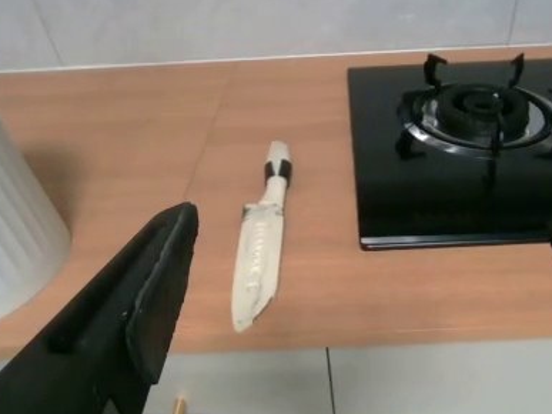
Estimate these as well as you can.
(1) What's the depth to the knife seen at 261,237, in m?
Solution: Roughly 0.459 meters
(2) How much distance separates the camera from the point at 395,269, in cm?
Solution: Roughly 42.5 centimeters
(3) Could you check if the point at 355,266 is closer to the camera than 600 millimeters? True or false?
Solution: True
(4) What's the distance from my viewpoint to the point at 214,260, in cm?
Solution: Roughly 45.9 centimeters
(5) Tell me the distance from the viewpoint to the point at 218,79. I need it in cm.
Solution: Roughly 77.8 centimeters
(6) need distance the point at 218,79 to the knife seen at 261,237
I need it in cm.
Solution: Roughly 40.2 centimeters
